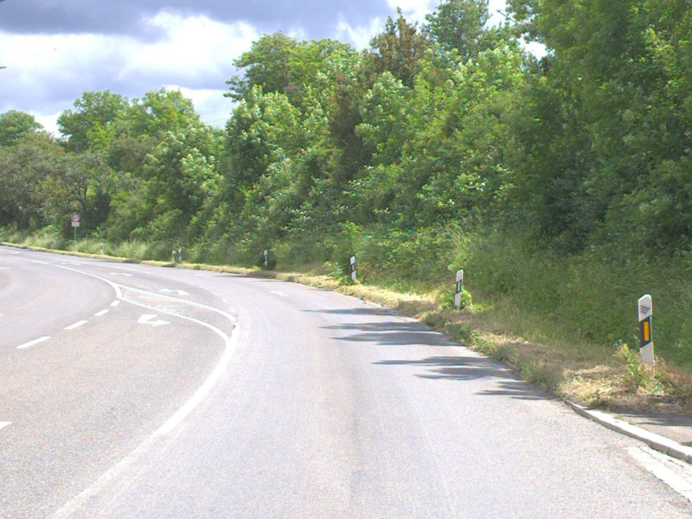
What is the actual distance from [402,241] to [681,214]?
3362 cm

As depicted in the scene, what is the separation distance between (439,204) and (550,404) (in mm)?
43988

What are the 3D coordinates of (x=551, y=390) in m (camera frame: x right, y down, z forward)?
(2.20, 1.39, 20.79)

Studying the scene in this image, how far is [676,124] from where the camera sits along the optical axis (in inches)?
1132

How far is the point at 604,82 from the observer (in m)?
32.9

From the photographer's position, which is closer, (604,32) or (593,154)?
(604,32)

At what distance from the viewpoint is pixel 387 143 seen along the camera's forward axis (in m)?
76.2

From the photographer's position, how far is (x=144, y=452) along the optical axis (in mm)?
14121

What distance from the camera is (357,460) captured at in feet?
45.6

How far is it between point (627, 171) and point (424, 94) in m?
39.4

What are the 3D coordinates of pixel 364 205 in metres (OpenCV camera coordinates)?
(0.72, -2.08, 75.33)

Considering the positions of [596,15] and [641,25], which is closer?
[641,25]

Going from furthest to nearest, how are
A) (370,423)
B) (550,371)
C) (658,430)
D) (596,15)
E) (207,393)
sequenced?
(596,15), (550,371), (207,393), (370,423), (658,430)

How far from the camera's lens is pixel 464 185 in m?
59.0

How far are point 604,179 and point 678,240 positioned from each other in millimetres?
6369

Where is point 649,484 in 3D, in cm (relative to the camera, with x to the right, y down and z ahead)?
(198, 146, 1270)

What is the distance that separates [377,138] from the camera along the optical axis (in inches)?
3102

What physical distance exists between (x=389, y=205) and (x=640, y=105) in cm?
4521

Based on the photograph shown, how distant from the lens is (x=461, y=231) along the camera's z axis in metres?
51.0

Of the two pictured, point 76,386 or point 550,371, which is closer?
point 76,386

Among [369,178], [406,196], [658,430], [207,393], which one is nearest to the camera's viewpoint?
[658,430]

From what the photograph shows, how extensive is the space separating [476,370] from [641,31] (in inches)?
398

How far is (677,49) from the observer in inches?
1159
